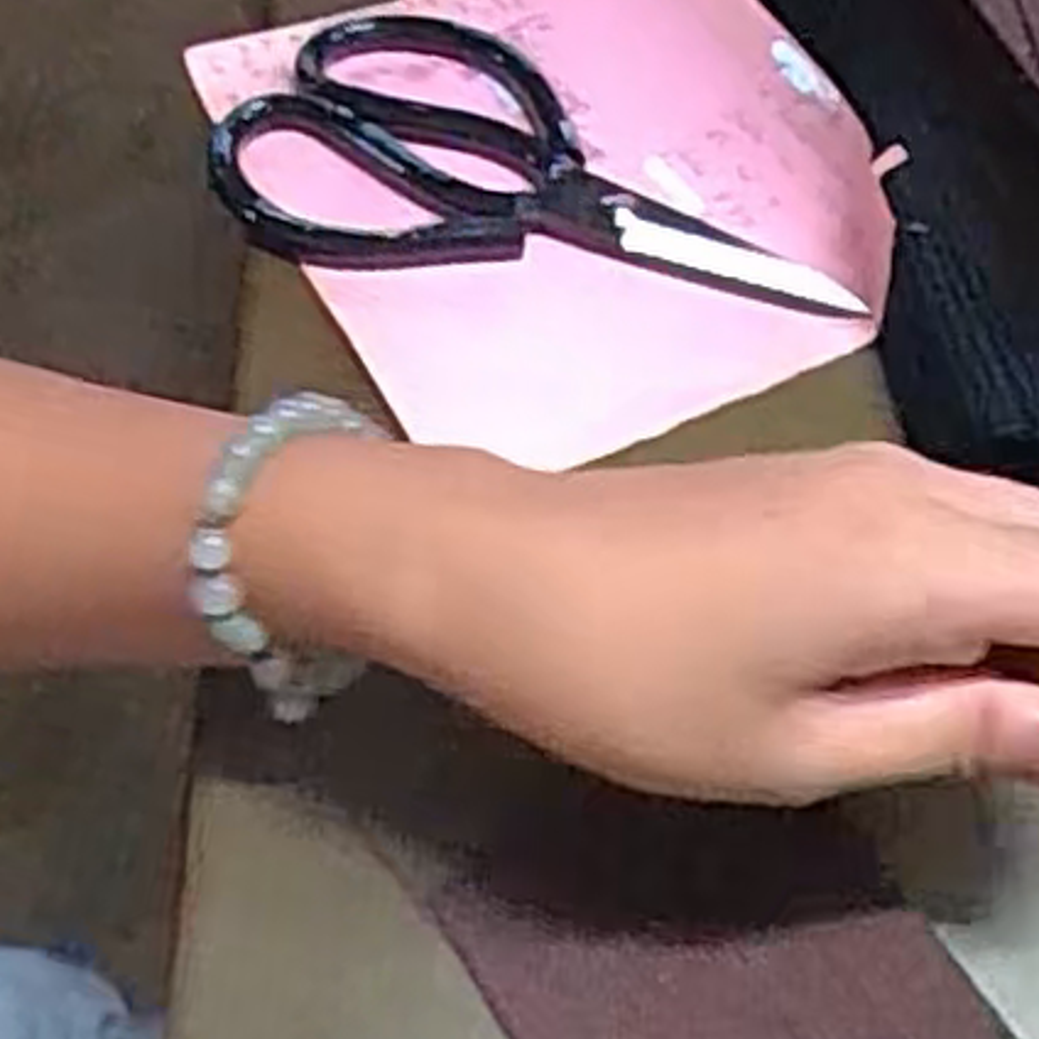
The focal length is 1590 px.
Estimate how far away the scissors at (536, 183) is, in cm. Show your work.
Edge pixels: (247, 236), (858, 299)
Real size across the line of sight: about 17.6 cm
Apparent size = sqrt((858 - 247)^2 + (299 - 236)^2) = 614 px
Distance from the camera = focal length * real size / apparent size = 1590 * 17.6 / 614 = 45.6 cm
